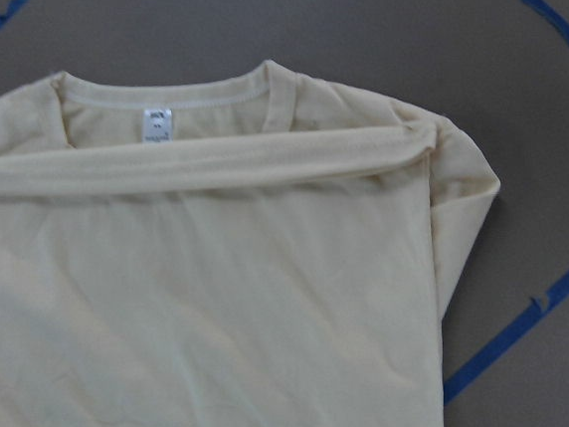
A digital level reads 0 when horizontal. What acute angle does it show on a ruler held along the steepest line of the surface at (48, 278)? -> 6°.
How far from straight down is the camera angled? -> 12°.
